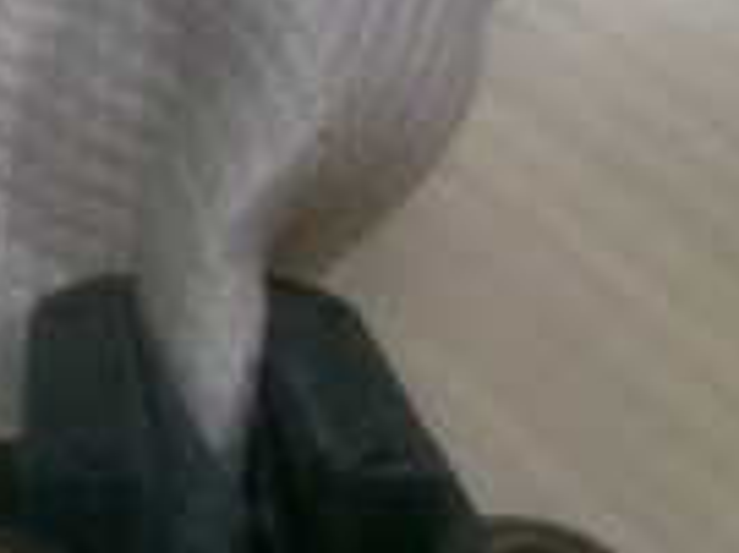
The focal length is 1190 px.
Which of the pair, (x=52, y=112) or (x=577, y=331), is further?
(x=577, y=331)

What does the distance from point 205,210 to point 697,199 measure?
10.5cm

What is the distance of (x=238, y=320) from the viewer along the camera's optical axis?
3.36 inches

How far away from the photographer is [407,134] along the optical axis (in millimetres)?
100

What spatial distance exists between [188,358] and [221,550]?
0.045 feet

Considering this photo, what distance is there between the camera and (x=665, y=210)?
0.173 m

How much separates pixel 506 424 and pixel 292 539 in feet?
0.245

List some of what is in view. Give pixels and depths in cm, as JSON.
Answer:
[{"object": "bunched cream cloth", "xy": [95, 52], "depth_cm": 9.0}]

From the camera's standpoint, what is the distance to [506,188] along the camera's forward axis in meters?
0.164

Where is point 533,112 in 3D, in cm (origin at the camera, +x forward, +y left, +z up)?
(17.1, -2.1, 2.2)

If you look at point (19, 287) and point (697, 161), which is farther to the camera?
point (697, 161)

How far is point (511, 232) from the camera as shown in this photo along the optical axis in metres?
0.162

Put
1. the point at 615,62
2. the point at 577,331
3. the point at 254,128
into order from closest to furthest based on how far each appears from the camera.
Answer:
the point at 254,128 → the point at 577,331 → the point at 615,62

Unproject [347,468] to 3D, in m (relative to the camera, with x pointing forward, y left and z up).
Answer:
(0.074, 0.002, -0.012)

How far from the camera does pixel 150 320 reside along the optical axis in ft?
0.284

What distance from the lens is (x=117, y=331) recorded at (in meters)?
0.084

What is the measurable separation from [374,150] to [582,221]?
2.94 inches

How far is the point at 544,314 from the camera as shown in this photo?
159 mm
